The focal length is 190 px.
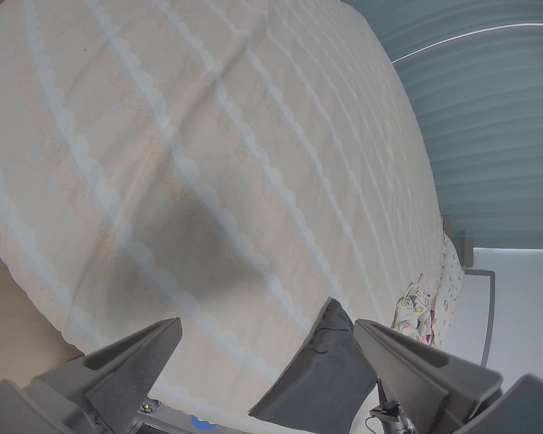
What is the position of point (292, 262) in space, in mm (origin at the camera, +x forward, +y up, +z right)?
(217, -53, 25)

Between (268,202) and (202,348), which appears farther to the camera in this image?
(268,202)

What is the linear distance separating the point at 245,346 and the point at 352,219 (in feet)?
0.811

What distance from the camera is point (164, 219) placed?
0.457ft

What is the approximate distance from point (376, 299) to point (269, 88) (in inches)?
17.07

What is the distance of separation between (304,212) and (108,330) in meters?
0.233

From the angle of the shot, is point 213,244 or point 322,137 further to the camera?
point 322,137

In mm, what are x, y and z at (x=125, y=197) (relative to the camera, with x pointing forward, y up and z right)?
(122, 17, -112)

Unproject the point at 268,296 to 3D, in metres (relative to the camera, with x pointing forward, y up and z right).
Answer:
(0.193, -0.086, -0.003)

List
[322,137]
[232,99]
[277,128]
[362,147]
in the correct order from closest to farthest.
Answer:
[232,99] < [277,128] < [322,137] < [362,147]

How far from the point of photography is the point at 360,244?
31.5cm

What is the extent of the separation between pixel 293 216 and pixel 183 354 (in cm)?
18.5

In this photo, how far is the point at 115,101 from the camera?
0.116 meters

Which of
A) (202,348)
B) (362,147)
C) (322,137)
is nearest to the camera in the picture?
(202,348)

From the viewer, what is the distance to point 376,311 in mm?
355

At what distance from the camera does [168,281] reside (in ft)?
0.447

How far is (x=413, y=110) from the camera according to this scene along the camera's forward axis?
1.061 metres

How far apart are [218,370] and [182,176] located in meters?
0.191

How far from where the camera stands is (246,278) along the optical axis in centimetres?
18.0

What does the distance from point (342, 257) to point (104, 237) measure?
293mm

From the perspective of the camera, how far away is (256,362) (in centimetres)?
17.5

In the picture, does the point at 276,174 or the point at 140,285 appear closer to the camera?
the point at 140,285

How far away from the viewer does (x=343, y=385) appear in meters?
0.239
